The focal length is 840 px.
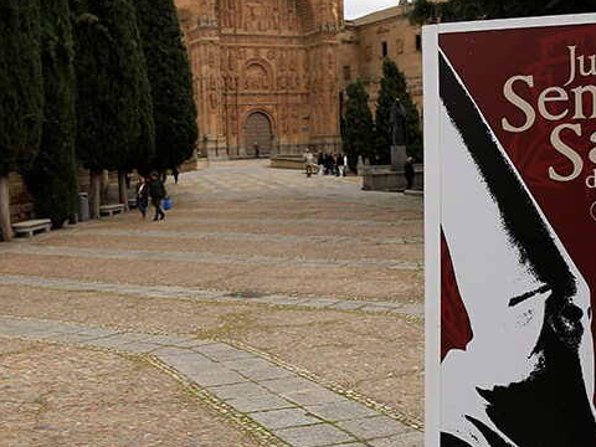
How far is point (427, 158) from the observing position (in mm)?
2798

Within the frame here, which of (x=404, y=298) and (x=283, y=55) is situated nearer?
(x=404, y=298)

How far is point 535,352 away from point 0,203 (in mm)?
15533

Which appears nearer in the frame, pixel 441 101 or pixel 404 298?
pixel 441 101

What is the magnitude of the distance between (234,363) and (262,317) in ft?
6.31

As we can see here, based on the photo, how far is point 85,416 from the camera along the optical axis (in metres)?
5.03

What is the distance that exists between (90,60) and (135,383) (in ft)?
55.6

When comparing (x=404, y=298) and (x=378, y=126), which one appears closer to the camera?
(x=404, y=298)

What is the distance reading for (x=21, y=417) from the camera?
197 inches

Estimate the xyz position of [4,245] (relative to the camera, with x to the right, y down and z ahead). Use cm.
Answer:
(-576, 43, 1622)

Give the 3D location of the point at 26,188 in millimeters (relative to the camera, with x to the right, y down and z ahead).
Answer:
(-6484, -846, 19776)

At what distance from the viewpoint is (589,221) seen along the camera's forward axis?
2645 millimetres

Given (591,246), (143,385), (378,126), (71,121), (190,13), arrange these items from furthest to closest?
1. (190,13)
2. (378,126)
3. (71,121)
4. (143,385)
5. (591,246)

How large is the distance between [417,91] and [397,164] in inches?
1357

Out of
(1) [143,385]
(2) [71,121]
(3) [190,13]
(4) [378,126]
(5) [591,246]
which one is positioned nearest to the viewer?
(5) [591,246]

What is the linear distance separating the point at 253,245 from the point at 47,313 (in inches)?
246

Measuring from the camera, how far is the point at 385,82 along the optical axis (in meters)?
35.5

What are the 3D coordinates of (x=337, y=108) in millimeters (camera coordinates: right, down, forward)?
(2848, -8467, 62097)

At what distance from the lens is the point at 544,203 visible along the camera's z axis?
2.68 m

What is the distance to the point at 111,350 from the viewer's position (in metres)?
6.82

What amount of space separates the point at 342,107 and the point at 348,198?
35694 mm

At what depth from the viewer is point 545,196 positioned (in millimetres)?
2680

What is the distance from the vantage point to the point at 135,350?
6796 millimetres
